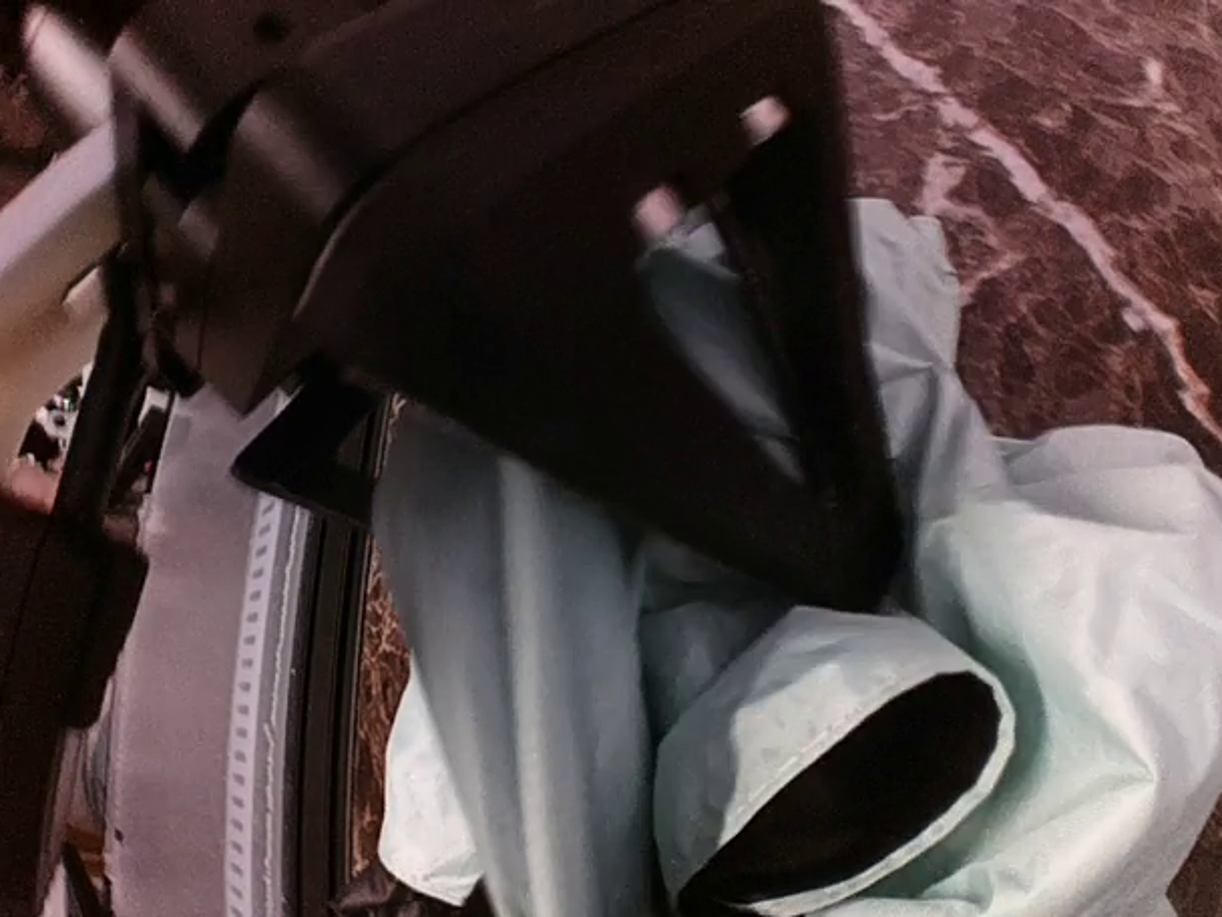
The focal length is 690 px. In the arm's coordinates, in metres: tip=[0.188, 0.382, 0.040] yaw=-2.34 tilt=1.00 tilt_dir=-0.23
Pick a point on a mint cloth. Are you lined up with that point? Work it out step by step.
Mint cloth: pixel (1122, 584)
Where the gripper would land if lowered vertically: (731, 810)
Gap right in the picture ≈ 0.071 m
Gap up in the picture ≈ 0.029 m
Picture right, in the arm's axes = (cos(yaw), sin(yaw)) = (cos(-2.34), sin(-2.34)) = (-0.696, -0.718)
Picture up, in the arm's axes = (-sin(yaw), cos(yaw)) = (0.718, -0.696)
Move = gap right * picture right + gap up * picture up = 0.071 * (-0.696, -0.718) + 0.029 * (0.718, -0.696) = (-0.029, -0.071) m
Target = tip + move = (0.188, 0.382) + (-0.029, -0.071) = (0.159, 0.311) m
Length of the move = sqrt((-0.029)^2 + (-0.071)^2) = 0.077 m
Lined up (within 0.02 m)? 0.077 >= 0.02, so no
